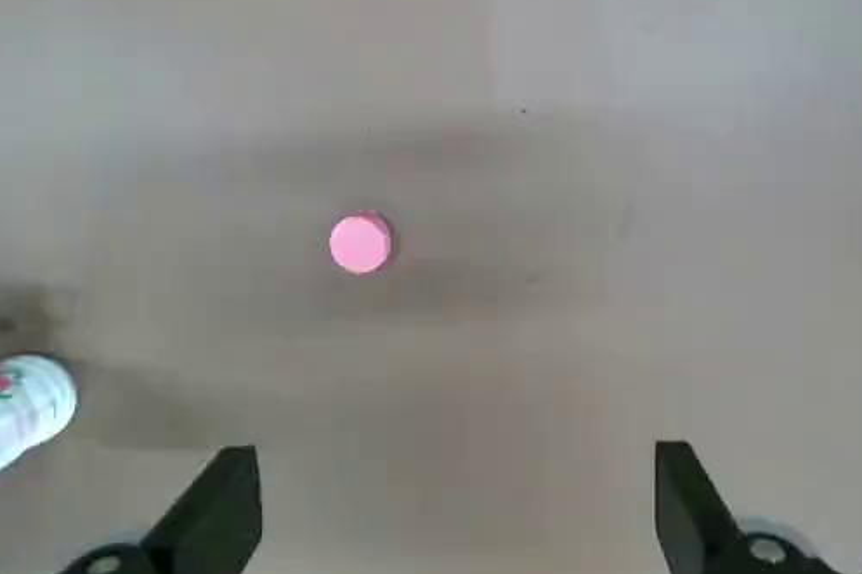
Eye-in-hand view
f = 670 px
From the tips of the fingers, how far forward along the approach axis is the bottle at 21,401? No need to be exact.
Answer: 11 in
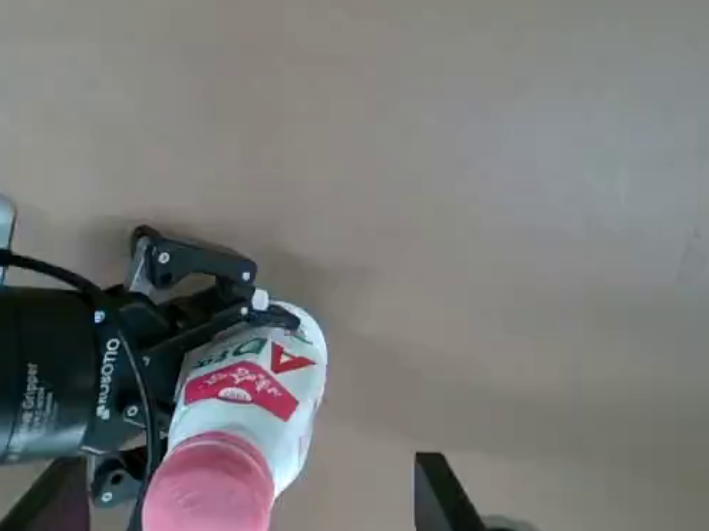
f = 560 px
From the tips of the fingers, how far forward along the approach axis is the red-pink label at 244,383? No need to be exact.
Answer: 3 in
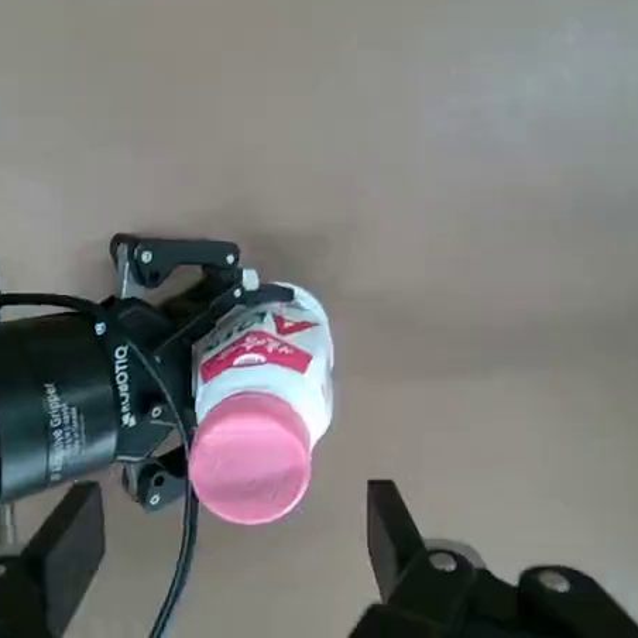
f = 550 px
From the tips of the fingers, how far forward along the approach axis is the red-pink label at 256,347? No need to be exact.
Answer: 3 in
